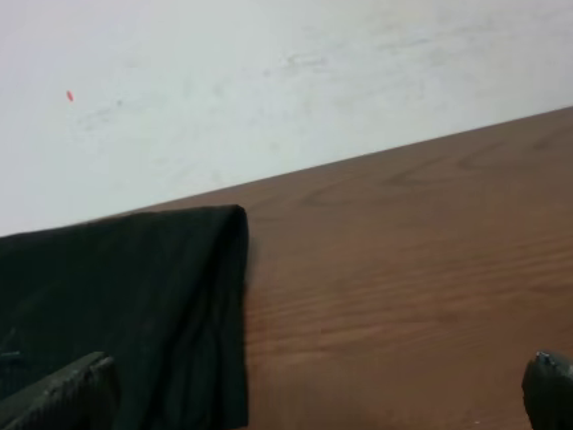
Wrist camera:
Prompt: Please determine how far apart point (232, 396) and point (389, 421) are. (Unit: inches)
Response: Close to 4.0 inches.

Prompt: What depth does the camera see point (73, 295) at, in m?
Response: Around 0.336 meters.

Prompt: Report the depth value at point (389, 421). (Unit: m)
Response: 0.256 meters, roughly.

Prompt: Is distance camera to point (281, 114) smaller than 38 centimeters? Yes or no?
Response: no

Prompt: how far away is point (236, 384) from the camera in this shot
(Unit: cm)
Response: Looks like 29.1 centimeters.

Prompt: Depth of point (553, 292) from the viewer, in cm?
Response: Its depth is about 31.3 centimeters.

